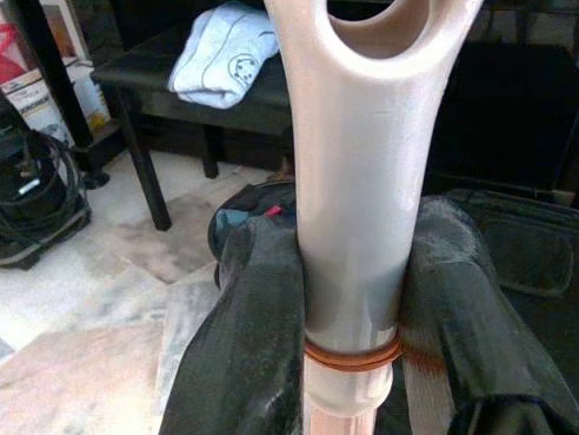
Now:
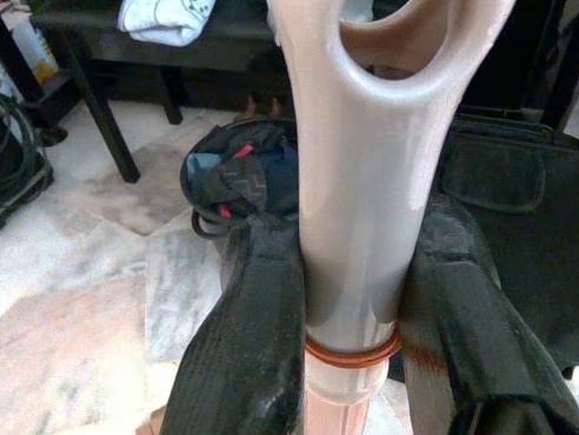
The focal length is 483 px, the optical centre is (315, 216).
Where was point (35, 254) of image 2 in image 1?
[62, 291]
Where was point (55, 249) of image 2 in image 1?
[82, 289]
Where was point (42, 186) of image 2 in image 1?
[79, 227]
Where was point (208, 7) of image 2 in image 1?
[252, 76]
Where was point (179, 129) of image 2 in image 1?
[214, 183]
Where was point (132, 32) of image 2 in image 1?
[180, 93]
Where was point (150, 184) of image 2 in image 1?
[179, 233]
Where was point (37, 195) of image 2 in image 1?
[72, 234]
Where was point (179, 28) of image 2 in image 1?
[223, 93]
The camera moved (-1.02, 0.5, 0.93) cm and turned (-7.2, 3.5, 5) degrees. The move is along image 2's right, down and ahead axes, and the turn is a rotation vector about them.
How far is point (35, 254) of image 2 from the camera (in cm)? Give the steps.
Match in image 1: (62, 291)
Lens distortion: small
With the camera's turn undone = (62, 291) rotated by (7.2, -3.5, -5) degrees = (32, 255)
Disparity in x = 32 - 35 = -3 px, too small to triangulate
Estimated depth ≈ 109.1 cm
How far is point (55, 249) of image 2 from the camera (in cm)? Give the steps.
Match in image 1: (82, 289)
Lens distortion: small
With the camera's turn undone = (82, 289) rotated by (7.2, -3.5, -5) degrees = (53, 251)
Disparity in x = 53 - 55 = -2 px, too small to triangulate
Estimated depth ≈ 109.6 cm
